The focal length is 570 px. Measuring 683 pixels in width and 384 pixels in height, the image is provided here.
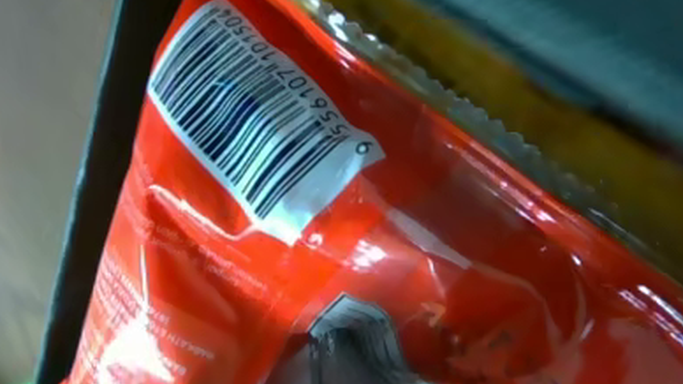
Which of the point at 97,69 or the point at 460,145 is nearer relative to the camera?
the point at 460,145

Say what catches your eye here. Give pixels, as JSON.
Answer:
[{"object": "yellow packet", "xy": [601, 150]}]

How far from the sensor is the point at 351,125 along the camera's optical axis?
0.09 meters

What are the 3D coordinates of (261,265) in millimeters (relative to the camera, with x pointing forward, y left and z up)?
(93, 13, -12)

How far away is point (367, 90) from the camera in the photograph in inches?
3.50

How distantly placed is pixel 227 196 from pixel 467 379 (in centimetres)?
4.7

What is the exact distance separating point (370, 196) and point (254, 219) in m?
0.02

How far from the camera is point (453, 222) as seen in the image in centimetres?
8.5

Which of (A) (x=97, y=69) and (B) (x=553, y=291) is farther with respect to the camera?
(A) (x=97, y=69)

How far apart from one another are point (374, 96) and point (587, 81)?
3.5 cm

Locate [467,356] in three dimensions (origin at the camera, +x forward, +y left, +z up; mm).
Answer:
(88, -19, -25)

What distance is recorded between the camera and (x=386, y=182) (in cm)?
8.6

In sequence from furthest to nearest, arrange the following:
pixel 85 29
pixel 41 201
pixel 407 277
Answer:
pixel 41 201, pixel 85 29, pixel 407 277

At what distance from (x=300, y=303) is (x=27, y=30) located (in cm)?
25.2

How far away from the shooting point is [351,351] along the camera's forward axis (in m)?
0.08

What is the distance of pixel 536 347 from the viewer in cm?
8.6

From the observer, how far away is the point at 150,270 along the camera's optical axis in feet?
0.33

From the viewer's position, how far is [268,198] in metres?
0.09
